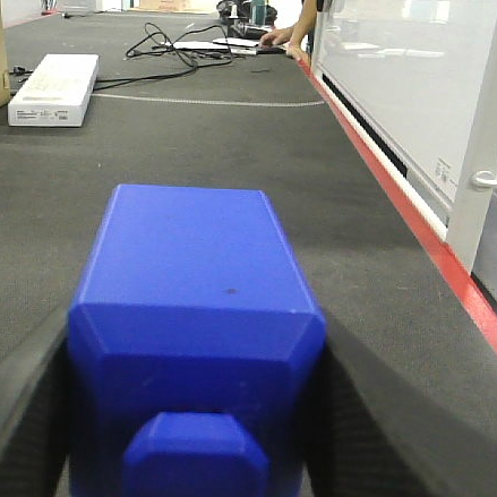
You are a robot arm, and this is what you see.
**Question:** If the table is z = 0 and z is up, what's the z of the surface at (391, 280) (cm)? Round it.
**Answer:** 0 cm

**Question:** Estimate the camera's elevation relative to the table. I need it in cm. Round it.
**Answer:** 32 cm

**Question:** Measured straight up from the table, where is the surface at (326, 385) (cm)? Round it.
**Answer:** 25 cm

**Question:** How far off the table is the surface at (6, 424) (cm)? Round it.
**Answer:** 26 cm

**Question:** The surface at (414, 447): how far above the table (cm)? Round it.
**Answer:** 26 cm

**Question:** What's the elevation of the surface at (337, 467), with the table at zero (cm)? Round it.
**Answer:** 24 cm

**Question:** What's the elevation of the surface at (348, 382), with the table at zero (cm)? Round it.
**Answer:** 26 cm

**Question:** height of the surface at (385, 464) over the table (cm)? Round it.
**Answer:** 26 cm

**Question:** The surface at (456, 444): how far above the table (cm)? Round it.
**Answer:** 26 cm

